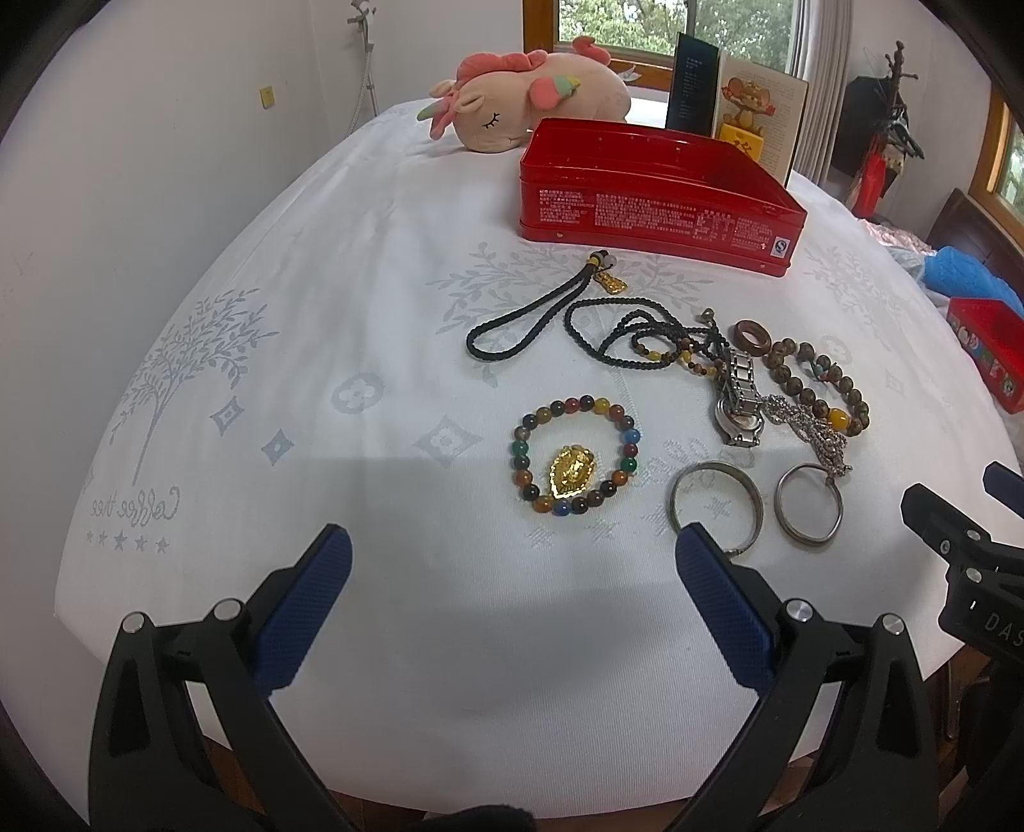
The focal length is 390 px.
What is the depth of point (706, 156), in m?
0.37
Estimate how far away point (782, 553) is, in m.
0.15
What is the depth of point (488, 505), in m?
0.17
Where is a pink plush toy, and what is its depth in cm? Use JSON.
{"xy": [496, 99], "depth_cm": 38.5}
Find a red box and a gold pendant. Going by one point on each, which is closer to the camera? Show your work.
Red box: pixel (599, 183), depth ≈ 25.1 cm
Gold pendant: pixel (574, 463), depth ≈ 17.9 cm
Depths: 17.9 < 25.1
Closer to the camera: gold pendant
